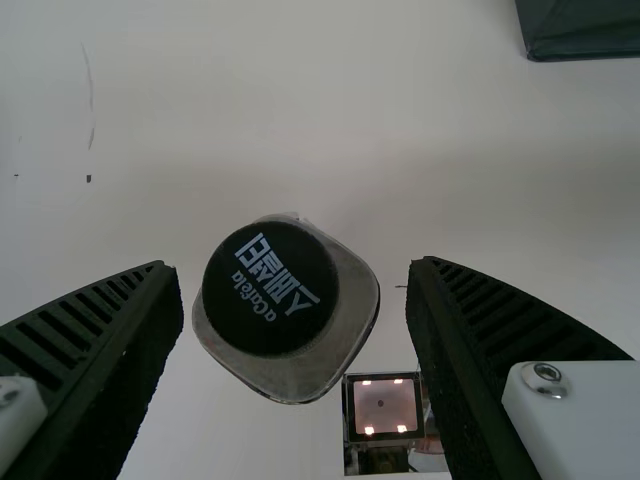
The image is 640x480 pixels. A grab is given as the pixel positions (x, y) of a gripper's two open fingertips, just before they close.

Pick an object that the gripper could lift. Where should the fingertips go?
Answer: [[233, 380], [362, 224]]

